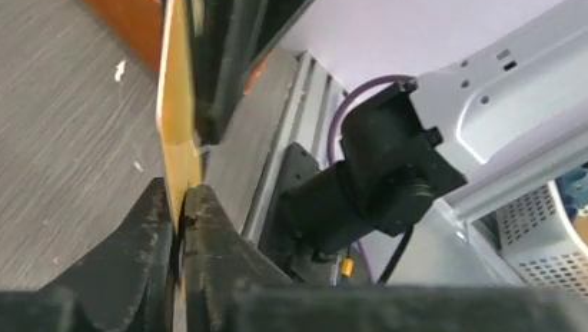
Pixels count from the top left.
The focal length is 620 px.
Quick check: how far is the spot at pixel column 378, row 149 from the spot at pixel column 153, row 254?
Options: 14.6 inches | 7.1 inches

14.6 inches

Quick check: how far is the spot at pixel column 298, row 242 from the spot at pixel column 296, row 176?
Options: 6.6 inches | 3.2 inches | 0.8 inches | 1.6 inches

3.2 inches

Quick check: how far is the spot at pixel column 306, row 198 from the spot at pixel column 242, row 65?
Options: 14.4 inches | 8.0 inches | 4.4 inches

14.4 inches

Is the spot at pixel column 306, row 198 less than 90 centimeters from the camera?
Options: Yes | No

Yes

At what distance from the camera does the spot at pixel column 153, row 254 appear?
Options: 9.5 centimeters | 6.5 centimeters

9.5 centimeters

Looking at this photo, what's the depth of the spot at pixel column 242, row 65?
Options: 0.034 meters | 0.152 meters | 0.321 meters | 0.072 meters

0.152 meters

